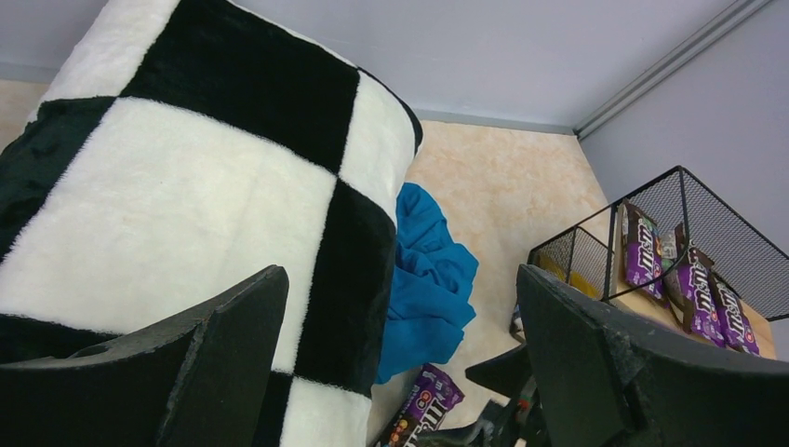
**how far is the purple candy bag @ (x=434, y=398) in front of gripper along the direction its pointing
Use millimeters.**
about 56 mm

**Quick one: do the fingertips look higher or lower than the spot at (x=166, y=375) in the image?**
higher

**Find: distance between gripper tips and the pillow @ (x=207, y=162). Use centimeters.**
about 18 cm

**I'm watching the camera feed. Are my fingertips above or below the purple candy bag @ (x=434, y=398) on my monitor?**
above

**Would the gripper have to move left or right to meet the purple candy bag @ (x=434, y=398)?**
right

